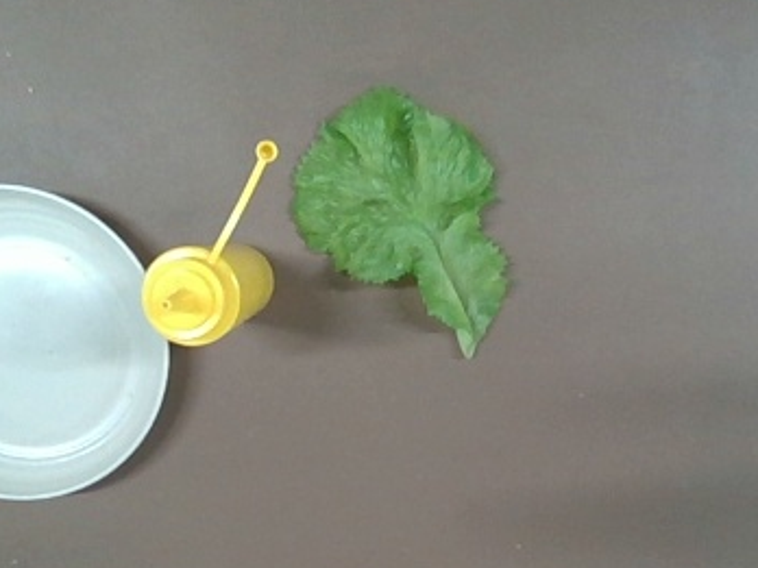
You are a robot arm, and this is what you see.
Query: To get to the yellow squeeze bottle at <201, 292>, must the leaf at <395, 179> move right or left in the picture?
Result: left
Query: Up or down: where is the yellow squeeze bottle at <201, 292> in the image relative to the leaf at <395, 179>?
Result: down
Query: Looking at this image, is the leaf at <395, 179> too wide for a gripper whose fingers open to 20 centimetres?
Result: nope
